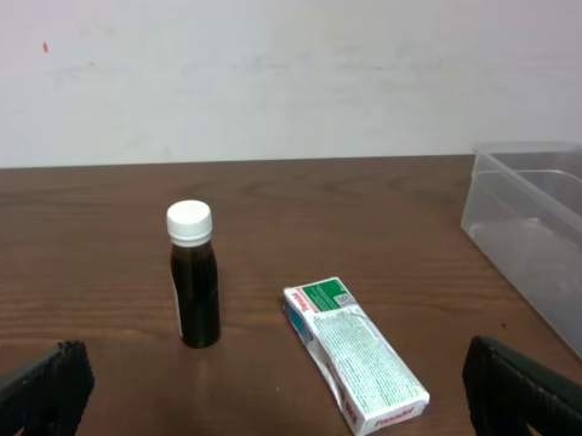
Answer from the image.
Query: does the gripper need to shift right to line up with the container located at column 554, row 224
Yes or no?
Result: yes
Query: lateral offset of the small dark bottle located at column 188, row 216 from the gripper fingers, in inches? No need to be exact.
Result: left: 2 in
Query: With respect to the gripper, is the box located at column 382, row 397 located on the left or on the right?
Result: right
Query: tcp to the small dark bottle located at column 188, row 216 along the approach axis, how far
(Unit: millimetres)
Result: 162 mm
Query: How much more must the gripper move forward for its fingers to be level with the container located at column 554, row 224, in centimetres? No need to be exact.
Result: 21 cm
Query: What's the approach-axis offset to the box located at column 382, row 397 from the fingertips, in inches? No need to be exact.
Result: 4 in
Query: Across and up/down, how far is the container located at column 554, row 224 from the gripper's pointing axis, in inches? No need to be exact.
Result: right: 9 in, down: 3 in
